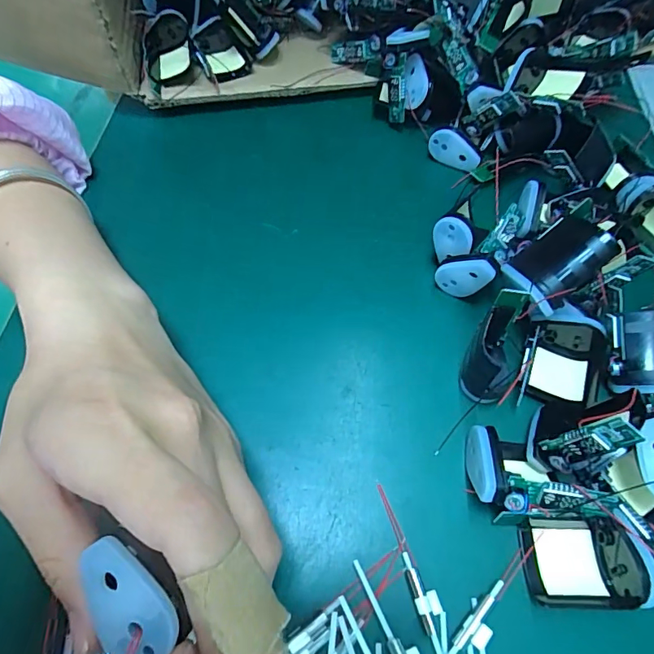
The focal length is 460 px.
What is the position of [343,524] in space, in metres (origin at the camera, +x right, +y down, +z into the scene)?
(0.007, 0.087, 0.201)

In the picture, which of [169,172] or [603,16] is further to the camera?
[603,16]

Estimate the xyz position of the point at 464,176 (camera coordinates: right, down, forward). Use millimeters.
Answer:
(92, -100, 304)

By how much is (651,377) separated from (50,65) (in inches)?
16.32

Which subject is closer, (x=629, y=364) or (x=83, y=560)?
(x=83, y=560)

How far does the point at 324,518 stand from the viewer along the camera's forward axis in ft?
0.665

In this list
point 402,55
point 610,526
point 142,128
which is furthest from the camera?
point 142,128

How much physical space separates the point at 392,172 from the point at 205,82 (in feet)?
0.486

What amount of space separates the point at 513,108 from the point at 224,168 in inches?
7.64

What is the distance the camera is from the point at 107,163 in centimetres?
31.2

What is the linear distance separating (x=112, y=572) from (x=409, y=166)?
0.954 feet

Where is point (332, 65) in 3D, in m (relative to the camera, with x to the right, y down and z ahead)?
(0.004, -0.195, 0.339)

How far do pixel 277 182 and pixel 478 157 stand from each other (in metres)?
0.135

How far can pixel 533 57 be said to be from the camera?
0.914ft

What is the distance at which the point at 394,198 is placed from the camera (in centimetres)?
30.5

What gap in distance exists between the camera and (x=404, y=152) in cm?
32.5

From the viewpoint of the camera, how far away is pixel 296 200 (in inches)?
12.13

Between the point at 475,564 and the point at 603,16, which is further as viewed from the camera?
the point at 603,16

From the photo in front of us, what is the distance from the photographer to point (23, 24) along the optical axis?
0.290m

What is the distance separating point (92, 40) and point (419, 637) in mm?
373

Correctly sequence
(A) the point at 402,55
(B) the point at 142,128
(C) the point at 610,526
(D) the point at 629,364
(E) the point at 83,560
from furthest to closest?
(B) the point at 142,128, (A) the point at 402,55, (D) the point at 629,364, (C) the point at 610,526, (E) the point at 83,560

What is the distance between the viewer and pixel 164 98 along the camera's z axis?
1.066 ft

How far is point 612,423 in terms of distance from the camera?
0.557 ft
